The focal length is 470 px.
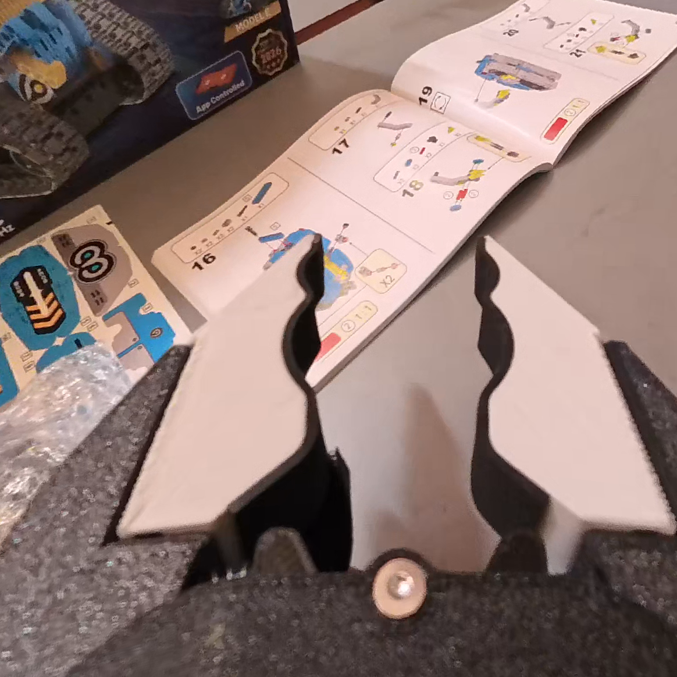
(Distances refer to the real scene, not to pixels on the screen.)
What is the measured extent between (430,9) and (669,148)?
0.23 metres

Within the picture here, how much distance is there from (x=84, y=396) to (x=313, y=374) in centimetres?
8.3

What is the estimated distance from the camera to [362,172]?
0.801ft

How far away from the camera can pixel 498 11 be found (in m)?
0.33

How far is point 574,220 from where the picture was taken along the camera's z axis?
21.3 centimetres

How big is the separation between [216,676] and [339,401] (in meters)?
0.15

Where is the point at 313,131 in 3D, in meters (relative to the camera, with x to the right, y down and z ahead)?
(-0.013, -0.126, 0.271)

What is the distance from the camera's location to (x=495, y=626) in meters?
0.05

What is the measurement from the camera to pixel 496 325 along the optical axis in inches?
3.91

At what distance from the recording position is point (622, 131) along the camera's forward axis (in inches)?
9.24

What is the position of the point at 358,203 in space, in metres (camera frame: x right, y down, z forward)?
(0.012, -0.072, 0.236)

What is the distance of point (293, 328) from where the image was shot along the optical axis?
0.325 ft

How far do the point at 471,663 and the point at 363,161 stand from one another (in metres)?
0.24

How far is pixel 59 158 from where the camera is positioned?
28.3cm
